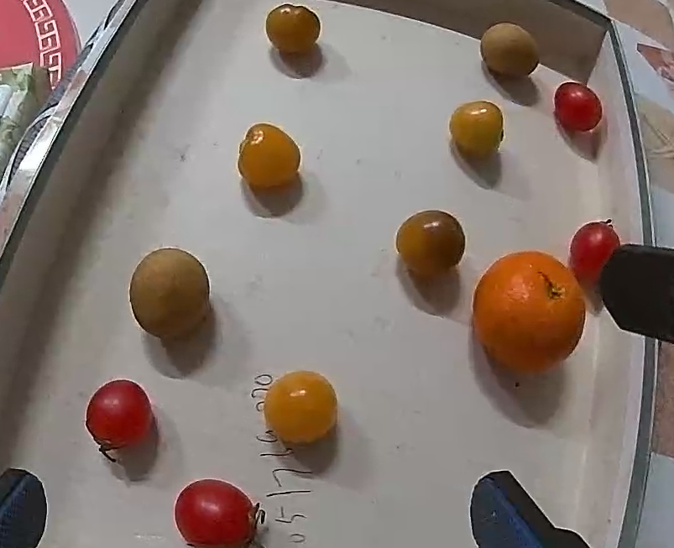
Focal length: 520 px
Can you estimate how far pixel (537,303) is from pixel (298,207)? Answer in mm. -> Straight line: 87 mm.
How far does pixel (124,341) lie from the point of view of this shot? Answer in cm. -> It's 16 cm away.
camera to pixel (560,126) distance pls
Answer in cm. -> 22 cm or so.
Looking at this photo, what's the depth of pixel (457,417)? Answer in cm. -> Estimated at 16 cm.
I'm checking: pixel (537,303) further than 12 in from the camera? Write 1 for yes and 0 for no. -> 0
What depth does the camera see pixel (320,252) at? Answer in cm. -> It's 18 cm away.
